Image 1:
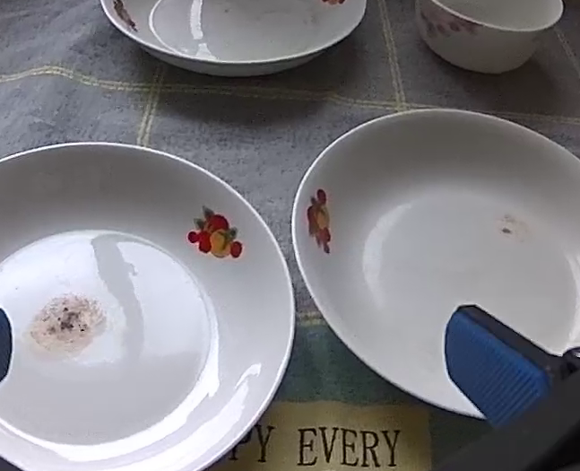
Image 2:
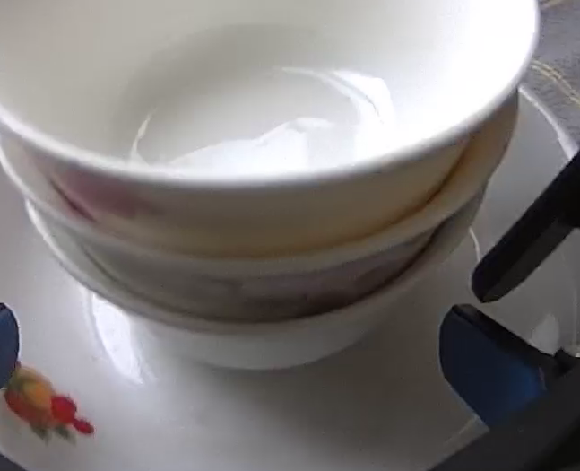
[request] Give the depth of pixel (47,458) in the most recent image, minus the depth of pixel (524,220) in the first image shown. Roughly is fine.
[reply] -211 mm
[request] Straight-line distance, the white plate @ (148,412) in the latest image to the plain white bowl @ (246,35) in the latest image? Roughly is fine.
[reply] 103 mm
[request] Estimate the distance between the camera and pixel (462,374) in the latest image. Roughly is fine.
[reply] 140 mm
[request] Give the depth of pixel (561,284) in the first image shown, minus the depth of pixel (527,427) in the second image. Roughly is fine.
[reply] 247 mm
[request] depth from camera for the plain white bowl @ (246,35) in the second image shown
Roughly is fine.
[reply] 175 mm
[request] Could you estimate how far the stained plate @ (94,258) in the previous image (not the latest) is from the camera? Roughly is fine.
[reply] 311 mm
